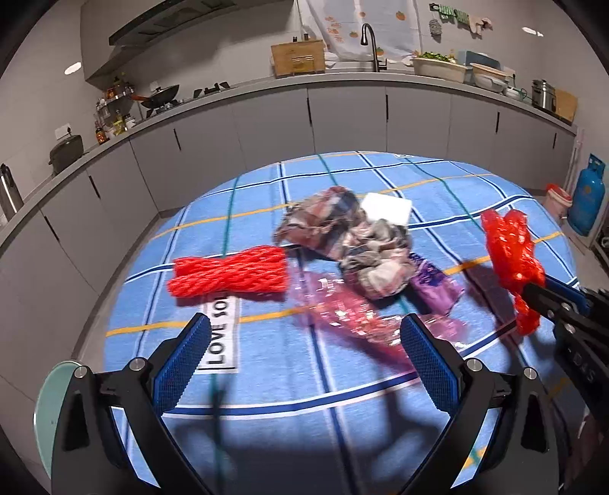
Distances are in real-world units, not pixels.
Input: Kindly provide the distance between the spot at (338, 422) and the spot at (158, 221).
Output: Roughly 188.8 centimetres.
Input: In this picture, how far from the camera is the spot at (348, 378)?
Output: Roughly 14.2 centimetres.
Input: Less than 7 centimetres between the lens and the spot at (338, 422)? (yes/no)
Output: No.
Input: Estimate the distance from the camera to the spot at (233, 261).
Output: Roughly 19.8 centimetres.
Input: I wonder if the spot at (405, 221) is further away from the camera than the spot at (170, 213). (yes/no)
Output: No.
Input: Which is nearest the camera out of the spot at (205, 217) and the spot at (158, 221)?
Output: The spot at (205, 217).
Input: How far off is the spot at (405, 221) from the spot at (205, 217)?
Output: Roughly 25.6 centimetres.
